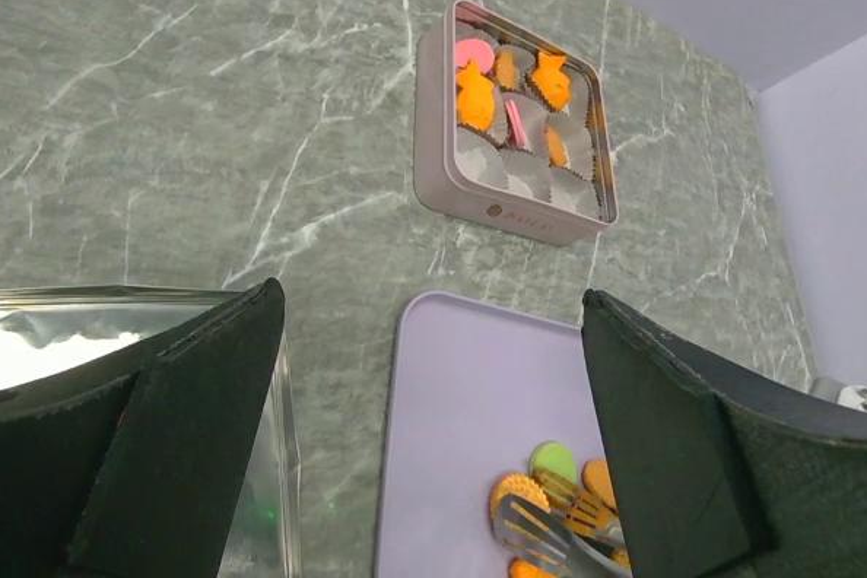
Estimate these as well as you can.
Please say which is farther from the gripper's fingertips: the square pink tin @ (447, 190) or the orange cookie @ (596, 476).
The orange cookie

To get to the orange cookie @ (596, 476), does the tray @ (489, 384) need to travel up or down in the frame?
Down

what side of the tray @ (489, 384) is the gripper on, horizontally speaking, in this image?
Left

